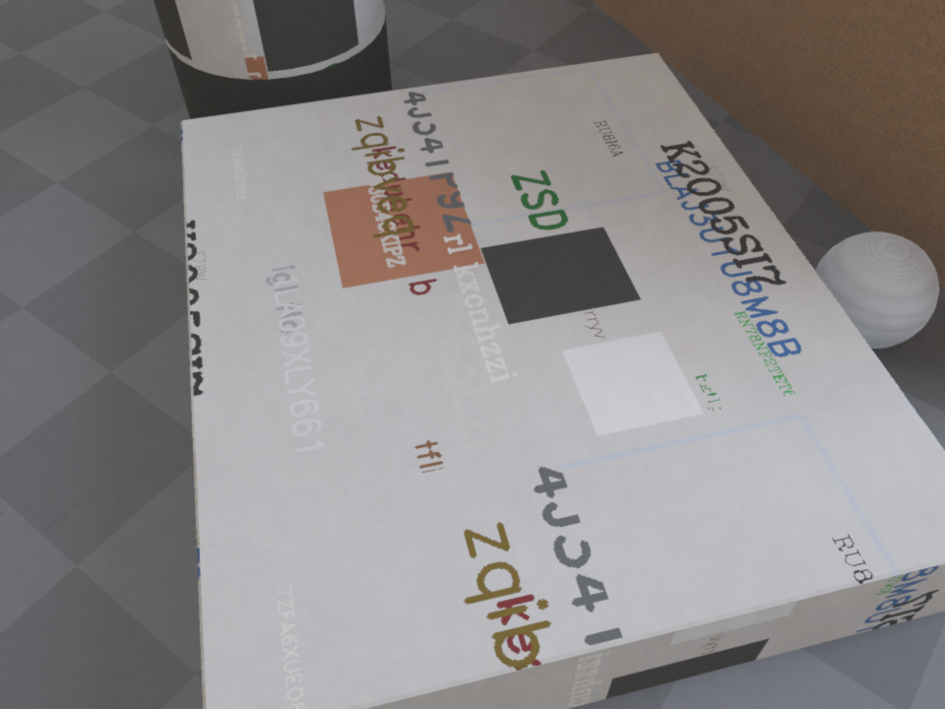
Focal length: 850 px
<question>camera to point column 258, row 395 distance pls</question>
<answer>Around 22.3 cm.</answer>
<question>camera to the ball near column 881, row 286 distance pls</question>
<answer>Around 25.4 cm.</answer>
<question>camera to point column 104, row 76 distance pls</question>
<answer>Around 38.9 cm.</answer>
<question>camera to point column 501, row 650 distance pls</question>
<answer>Around 17.9 cm.</answer>
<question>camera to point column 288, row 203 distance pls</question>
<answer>Around 27.3 cm.</answer>
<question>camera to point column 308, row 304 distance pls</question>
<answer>Around 24.4 cm.</answer>
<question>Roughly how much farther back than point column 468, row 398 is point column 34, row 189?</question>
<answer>Around 11.5 cm.</answer>
